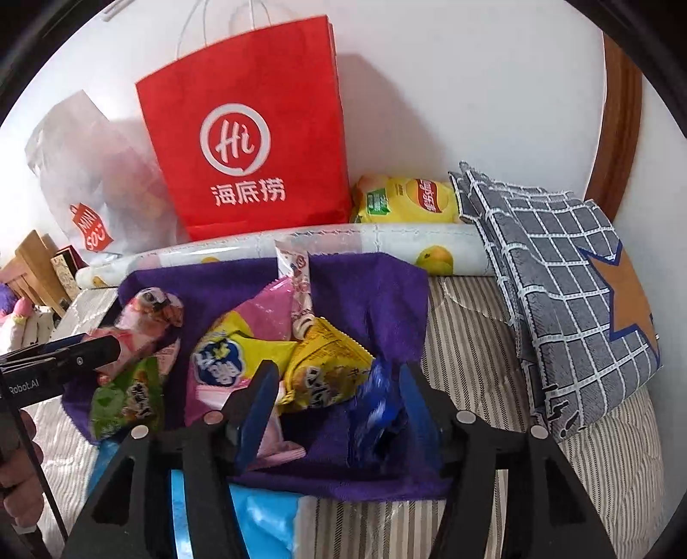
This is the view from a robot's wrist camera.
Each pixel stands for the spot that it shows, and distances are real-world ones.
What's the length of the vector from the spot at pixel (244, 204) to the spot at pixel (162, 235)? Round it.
6 in
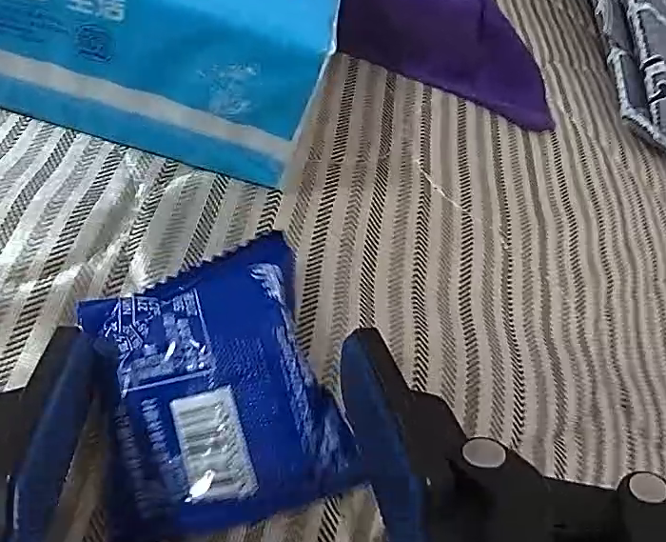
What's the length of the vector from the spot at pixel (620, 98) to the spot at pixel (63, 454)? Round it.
12 in
